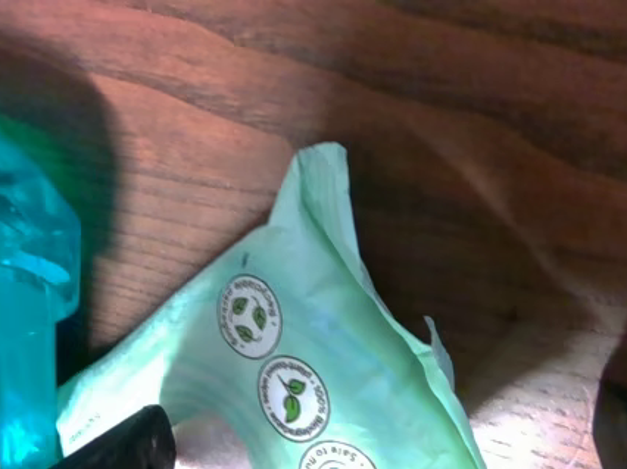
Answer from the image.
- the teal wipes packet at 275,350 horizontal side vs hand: Left.
